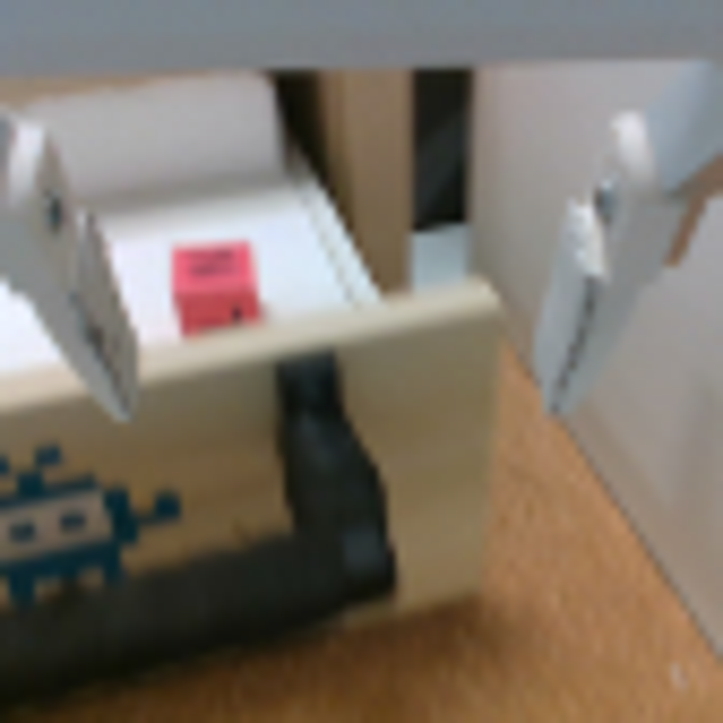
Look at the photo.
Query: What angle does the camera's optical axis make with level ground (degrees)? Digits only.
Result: 44
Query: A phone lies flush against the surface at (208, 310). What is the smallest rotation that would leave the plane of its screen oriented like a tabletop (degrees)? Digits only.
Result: 84
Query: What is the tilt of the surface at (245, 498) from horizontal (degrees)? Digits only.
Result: 87
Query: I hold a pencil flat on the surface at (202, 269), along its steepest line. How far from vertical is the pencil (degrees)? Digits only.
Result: 88
